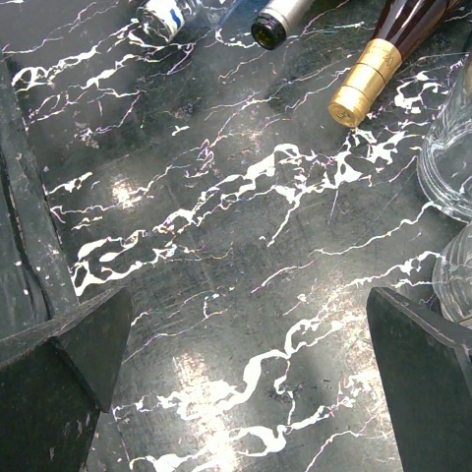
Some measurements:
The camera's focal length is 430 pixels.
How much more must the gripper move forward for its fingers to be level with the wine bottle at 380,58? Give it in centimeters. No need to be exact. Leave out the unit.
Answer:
22
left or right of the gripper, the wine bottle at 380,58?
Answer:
right
